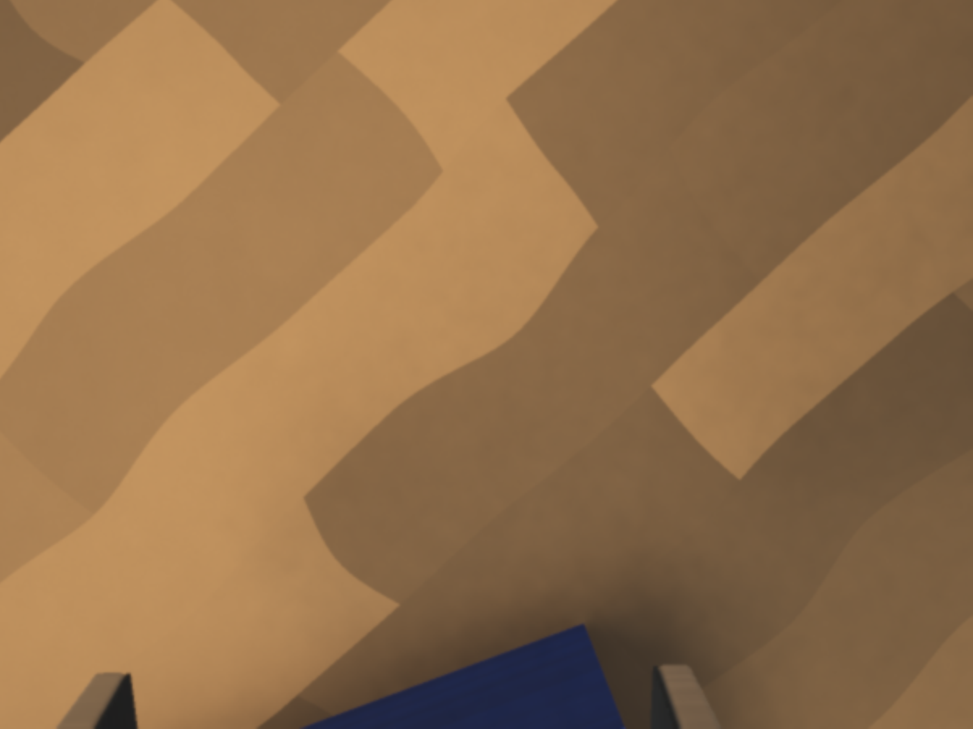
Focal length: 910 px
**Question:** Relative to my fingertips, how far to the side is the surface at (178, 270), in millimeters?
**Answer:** left 38 millimeters

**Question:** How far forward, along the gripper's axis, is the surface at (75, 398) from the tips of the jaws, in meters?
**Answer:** ~0.046 meters

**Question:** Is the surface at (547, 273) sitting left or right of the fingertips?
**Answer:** right

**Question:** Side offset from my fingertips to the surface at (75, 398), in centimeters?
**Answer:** left 5.6 centimeters

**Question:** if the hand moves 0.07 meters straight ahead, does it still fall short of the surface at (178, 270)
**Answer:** no

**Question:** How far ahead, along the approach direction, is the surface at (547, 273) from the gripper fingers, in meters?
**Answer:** ~0.052 meters

